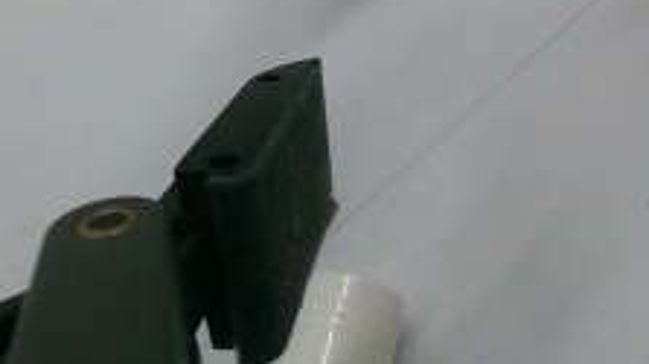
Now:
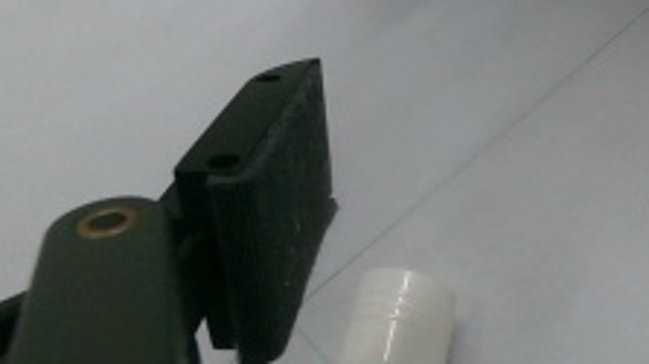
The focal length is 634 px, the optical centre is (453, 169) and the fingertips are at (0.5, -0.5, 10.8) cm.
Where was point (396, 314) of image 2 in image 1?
[335, 322]
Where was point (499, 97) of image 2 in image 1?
[457, 82]
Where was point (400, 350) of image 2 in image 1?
[337, 362]
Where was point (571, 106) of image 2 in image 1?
[534, 89]
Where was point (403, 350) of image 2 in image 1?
[341, 362]
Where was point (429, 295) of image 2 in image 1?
[371, 300]
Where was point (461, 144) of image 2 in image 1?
[416, 134]
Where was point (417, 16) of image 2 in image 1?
out of view
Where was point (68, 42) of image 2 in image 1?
[9, 40]
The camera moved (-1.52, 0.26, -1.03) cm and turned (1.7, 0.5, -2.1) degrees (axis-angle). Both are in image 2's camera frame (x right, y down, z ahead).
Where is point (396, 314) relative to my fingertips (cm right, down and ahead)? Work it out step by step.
Match in image 1: (335, 322)
Lens distortion: small
With the camera's turn undone = (335, 322) rotated by (-1.7, -0.5, 2.1) degrees = (322, 338)
Disparity in x = 322 - 396 = -74 px
Pixels from centre = 322 - 453 = -131 px
Depth = (focal length * move right - pixels from centre * move ahead) / disparity = (634 * (-1.52) - (-131) * (-1.03)) / (-74) = (-963.68 - 134.93) / (-74) = -1098.61 / (-74) = 14.8 cm
Right of the camera = (x - centre x) * depth / focal length = (396 - 453) * 14.8 / 634 = -1.3 cm
Down from the camera = (y - centre y) * depth / focal length = (314 - 169) * 14.8 / 634 = 3.4 cm
Offset = (right, down, depth) - fingertips = (-1.3, 3.4, 14.8) - (0.5, -0.5, 10.8) = (-1.8, 3.9, 4.0) cm
Between the fingers? no
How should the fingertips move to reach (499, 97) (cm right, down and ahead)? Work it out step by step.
Match in image 1: (457, 82)
Lens distortion: small
With the camera's turn undone = (457, 82) rotated by (-1.7, -0.5, 2.1) degrees = (454, 101)
Disparity in x = 454 - 499 = -45 px
Pixels from centre = 454 - 453 = 1 px
Depth = (focal length * move right - pixels from centre * move ahead) / disparity = (634 * (-1.52) - 1 * (-1.03)) / (-45) = (-963.68 - (-1.03)) / (-45) = -962.65 / (-45) = 21.4 cm
Right of the camera = (x - centre x) * depth / focal length = (499 - 453) * 21.4 / 634 = 1.6 cm
Down from the camera = (y - centre y) * depth / focal length = (97 - 169) * 21.4 / 634 = -2.4 cm
Offset = (right, down, depth) - fingertips = (1.6, -2.4, 21.4) - (0.5, -0.5, 10.8) = (1.1, -1.9, 10.6) cm
Between the fingers? no
